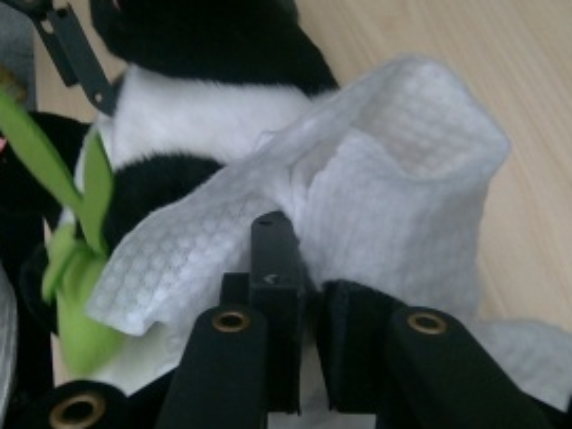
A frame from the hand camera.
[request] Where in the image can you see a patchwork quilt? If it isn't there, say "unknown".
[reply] unknown
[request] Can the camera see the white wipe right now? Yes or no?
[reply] yes
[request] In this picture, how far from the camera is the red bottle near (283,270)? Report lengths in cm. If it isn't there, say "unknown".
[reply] unknown
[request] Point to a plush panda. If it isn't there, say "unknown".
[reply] (212,119)
